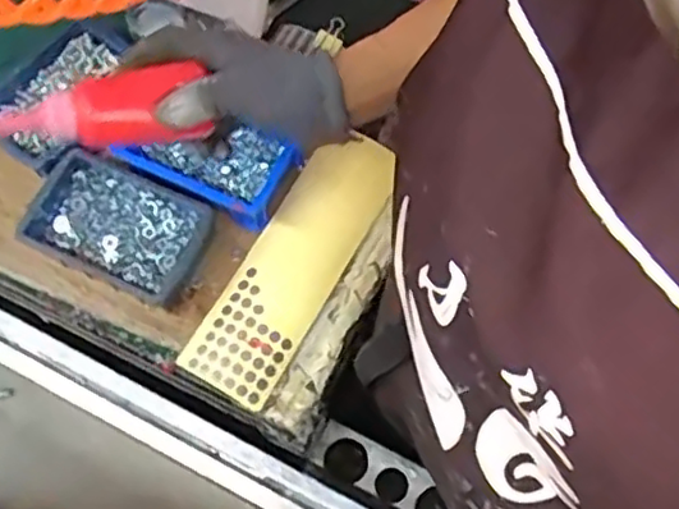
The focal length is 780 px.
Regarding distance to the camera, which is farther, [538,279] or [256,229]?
[256,229]

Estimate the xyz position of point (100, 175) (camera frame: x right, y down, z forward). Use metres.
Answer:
(-0.210, -0.069, 0.680)

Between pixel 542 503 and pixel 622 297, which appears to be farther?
pixel 542 503

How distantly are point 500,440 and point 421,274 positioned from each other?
8.9 cm

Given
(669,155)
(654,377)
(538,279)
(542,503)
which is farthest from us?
(542,503)

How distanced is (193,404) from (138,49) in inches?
11.99

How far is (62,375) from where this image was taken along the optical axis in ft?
2.209

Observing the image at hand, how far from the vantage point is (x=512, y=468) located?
0.344 m

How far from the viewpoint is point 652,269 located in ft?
0.691

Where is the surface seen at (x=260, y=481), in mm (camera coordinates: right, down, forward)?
(-66, 189, 646)

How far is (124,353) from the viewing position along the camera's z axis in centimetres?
66.2

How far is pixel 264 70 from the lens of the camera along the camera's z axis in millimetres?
487

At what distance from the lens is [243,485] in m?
0.647

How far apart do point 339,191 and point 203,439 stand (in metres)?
0.245

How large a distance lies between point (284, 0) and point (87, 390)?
0.424m

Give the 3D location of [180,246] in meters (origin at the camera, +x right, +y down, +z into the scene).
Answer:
(-0.134, -0.007, 0.653)

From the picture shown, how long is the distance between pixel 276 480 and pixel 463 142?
443 mm

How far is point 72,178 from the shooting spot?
67.4cm

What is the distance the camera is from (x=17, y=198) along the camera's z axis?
69.8 centimetres

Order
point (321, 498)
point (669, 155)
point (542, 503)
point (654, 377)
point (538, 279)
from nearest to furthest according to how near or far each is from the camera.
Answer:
1. point (669, 155)
2. point (654, 377)
3. point (538, 279)
4. point (542, 503)
5. point (321, 498)

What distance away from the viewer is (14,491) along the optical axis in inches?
25.53

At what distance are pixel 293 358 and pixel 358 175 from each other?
174mm

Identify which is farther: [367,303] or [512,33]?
[367,303]
